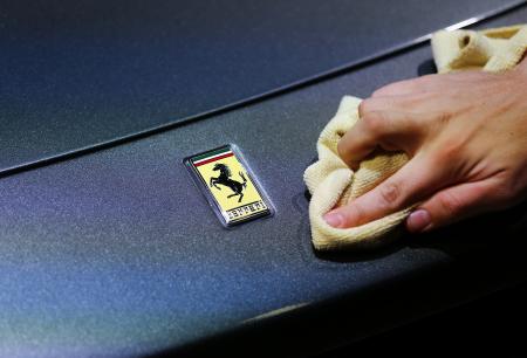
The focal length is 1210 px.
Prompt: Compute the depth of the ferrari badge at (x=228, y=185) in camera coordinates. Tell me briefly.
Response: Its depth is about 0.939 m.

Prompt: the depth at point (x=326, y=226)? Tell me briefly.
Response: 0.891 m.

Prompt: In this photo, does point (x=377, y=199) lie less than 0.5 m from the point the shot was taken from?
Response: no

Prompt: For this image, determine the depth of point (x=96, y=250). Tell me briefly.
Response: The camera is 0.892 m from point (x=96, y=250).

